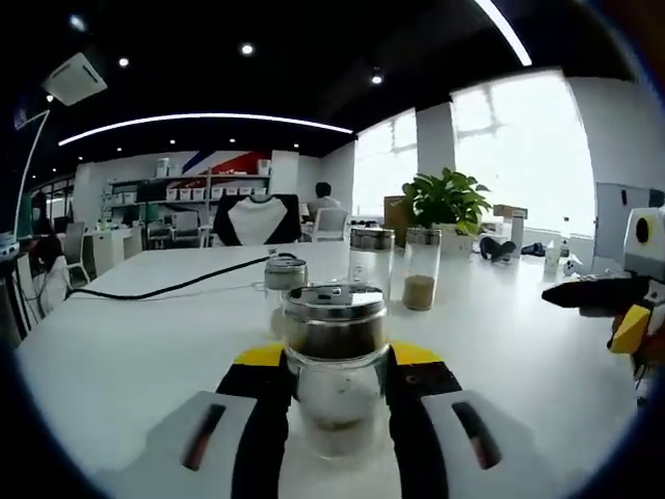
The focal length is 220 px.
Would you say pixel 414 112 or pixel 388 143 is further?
pixel 388 143

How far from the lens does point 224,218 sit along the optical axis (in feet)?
3.36

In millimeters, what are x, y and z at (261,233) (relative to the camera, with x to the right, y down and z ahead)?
(-395, -79, 1052)

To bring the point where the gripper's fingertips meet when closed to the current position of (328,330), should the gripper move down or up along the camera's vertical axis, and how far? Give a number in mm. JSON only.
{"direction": "up", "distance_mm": 21}

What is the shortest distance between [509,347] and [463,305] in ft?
0.48

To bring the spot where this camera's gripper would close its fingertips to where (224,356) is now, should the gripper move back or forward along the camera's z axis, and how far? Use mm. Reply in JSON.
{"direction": "forward", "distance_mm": 55}

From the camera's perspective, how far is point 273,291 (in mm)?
200

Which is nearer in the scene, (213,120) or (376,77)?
(376,77)

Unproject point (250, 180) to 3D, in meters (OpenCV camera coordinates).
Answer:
(-2.020, -1.558, 4.518)

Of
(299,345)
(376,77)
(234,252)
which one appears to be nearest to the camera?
(299,345)

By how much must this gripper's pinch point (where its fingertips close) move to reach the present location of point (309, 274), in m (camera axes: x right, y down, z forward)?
(-0.069, 0.009, 0.381)

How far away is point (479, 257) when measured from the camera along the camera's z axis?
79.8 centimetres

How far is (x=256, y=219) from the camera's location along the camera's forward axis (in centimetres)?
106.4

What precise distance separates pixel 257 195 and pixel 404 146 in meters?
2.78

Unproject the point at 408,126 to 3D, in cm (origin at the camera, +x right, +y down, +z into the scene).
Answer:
(107.5, -192.1, 293.3)

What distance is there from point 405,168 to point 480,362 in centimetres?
333.8

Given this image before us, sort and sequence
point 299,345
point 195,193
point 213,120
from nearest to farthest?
point 299,345 < point 213,120 < point 195,193

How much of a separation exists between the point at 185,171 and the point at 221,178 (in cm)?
98.7

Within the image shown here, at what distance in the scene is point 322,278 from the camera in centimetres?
47.7

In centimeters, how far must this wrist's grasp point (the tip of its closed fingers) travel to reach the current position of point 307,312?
5.5

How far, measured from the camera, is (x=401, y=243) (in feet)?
3.37

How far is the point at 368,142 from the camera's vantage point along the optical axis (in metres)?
3.84

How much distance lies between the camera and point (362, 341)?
0.08 meters

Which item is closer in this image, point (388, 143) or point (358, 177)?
point (388, 143)

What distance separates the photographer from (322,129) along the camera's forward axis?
4.47 metres

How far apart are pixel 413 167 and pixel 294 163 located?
312.1cm

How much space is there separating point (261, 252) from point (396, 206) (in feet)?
2.10
